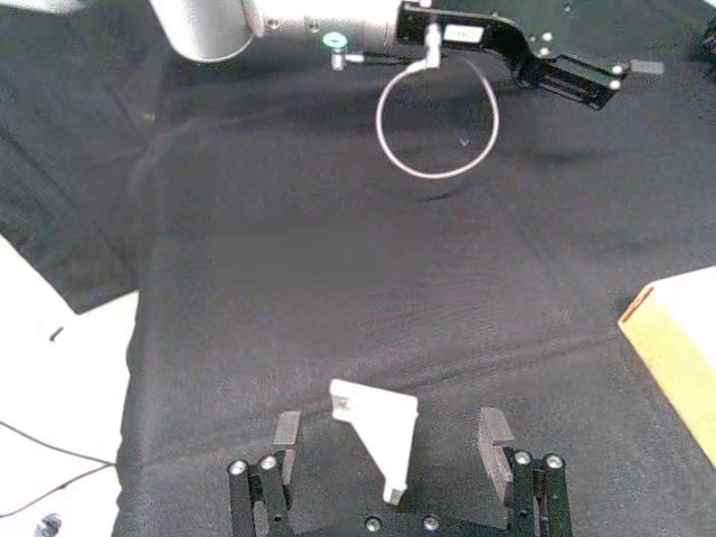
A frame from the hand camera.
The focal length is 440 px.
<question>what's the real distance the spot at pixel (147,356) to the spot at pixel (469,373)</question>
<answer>181 millimetres</answer>
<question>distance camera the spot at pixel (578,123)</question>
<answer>367 millimetres</answer>
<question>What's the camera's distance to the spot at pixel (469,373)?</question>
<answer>239 millimetres</answer>
